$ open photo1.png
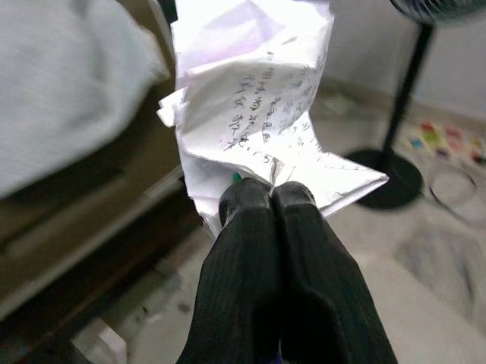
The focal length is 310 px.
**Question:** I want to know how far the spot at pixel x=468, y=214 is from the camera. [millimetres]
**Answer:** 897

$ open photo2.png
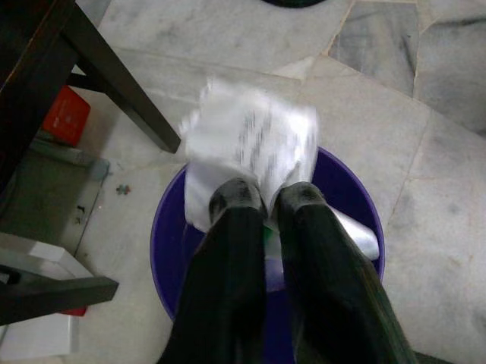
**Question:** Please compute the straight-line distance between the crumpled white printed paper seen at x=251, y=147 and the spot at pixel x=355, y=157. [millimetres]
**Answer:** 621

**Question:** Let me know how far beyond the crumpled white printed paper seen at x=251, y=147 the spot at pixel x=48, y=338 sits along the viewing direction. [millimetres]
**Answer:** 524

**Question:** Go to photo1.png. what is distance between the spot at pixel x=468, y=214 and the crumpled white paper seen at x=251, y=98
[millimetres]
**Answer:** 1039

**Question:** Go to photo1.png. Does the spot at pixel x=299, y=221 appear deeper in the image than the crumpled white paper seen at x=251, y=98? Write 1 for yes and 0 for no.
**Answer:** 0

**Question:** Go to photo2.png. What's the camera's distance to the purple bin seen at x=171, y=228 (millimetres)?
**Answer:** 401

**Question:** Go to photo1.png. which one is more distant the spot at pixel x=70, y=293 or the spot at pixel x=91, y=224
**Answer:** spot at pixel x=70, y=293

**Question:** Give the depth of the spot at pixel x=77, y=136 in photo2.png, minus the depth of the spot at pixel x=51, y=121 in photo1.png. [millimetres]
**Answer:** 505

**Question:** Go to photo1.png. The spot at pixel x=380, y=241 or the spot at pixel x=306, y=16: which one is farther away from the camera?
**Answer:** spot at pixel x=380, y=241

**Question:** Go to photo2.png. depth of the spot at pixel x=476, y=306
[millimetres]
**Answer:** 590

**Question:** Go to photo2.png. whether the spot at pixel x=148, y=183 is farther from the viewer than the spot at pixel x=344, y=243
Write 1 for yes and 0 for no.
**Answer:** 1

